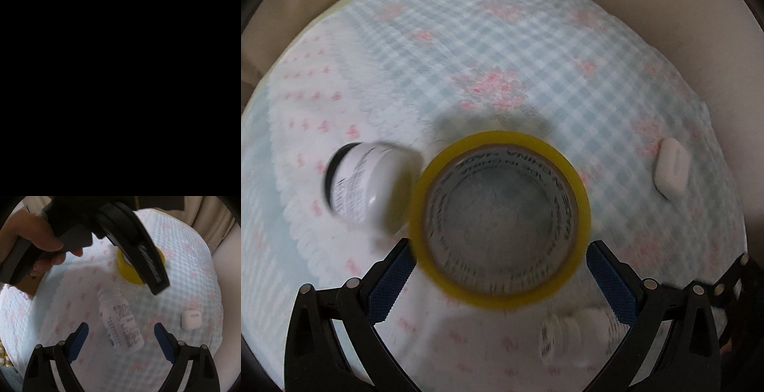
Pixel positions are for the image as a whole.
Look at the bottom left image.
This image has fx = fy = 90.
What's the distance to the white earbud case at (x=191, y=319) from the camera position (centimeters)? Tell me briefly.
The white earbud case at (x=191, y=319) lies at roughly 14.0 centimeters from the camera.
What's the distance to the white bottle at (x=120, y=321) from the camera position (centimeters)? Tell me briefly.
The white bottle at (x=120, y=321) lies at roughly 11.5 centimeters from the camera.
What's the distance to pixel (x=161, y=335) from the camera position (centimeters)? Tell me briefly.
Pixel (x=161, y=335) lies at roughly 8.3 centimeters from the camera.
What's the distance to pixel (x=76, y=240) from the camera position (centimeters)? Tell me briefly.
Pixel (x=76, y=240) lies at roughly 6.4 centimeters from the camera.
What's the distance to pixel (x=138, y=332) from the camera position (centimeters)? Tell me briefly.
Pixel (x=138, y=332) lies at roughly 11.6 centimeters from the camera.
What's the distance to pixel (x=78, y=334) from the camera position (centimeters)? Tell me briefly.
Pixel (x=78, y=334) lies at roughly 8.0 centimeters from the camera.
